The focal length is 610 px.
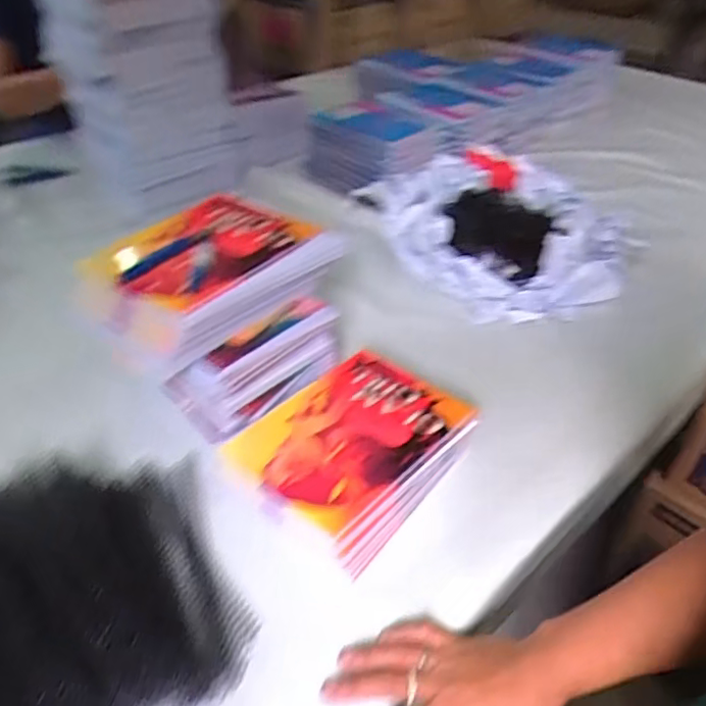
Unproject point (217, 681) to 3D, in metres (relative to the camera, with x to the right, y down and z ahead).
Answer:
(-0.095, 0.230, 0.429)

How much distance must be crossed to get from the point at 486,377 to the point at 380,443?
209 millimetres

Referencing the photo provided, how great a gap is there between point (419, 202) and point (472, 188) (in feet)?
0.254

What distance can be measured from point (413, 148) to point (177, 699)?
848 millimetres

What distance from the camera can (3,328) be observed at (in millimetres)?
716

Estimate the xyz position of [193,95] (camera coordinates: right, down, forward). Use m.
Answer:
(-0.275, -0.444, 1.056)

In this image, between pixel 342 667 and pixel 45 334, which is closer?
pixel 342 667

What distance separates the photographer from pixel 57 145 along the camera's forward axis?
116.8 centimetres

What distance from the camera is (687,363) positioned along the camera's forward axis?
2.387ft

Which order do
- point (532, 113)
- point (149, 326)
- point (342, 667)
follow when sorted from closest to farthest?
point (342, 667) < point (149, 326) < point (532, 113)

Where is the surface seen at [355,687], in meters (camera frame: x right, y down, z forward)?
(0.002, 0.235, 0.431)

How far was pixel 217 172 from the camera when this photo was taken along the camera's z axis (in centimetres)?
105.5

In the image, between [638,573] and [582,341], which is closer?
[638,573]

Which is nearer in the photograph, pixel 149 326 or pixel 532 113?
pixel 149 326

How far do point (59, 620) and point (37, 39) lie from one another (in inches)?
41.34

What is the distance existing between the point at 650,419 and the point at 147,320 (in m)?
0.530

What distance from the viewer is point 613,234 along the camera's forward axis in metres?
0.788

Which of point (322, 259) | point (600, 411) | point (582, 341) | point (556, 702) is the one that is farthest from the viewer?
point (582, 341)

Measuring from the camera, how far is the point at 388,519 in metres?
0.509

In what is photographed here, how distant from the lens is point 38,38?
107.7cm

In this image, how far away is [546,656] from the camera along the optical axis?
1.367 feet

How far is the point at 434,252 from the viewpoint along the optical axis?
31.96 inches

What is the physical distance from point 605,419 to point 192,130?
0.864 meters
